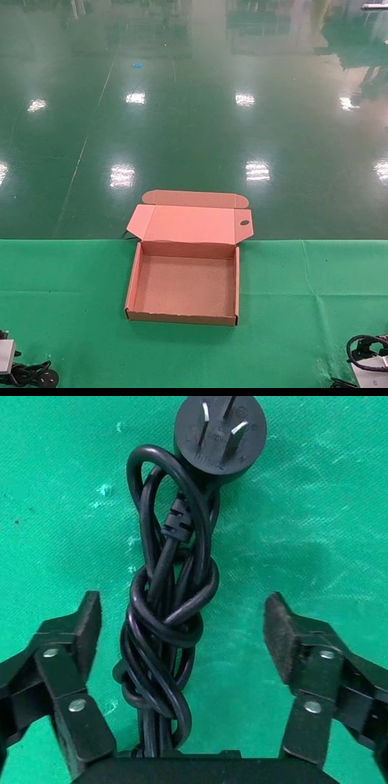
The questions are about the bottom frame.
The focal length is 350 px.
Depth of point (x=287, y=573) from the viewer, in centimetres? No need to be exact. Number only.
19
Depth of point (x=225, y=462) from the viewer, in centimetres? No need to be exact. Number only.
14
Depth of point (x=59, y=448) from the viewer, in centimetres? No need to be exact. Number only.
17
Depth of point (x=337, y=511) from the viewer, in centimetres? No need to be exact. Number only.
18
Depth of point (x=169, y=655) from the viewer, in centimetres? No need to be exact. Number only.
16
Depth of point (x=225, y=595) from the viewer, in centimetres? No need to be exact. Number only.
19
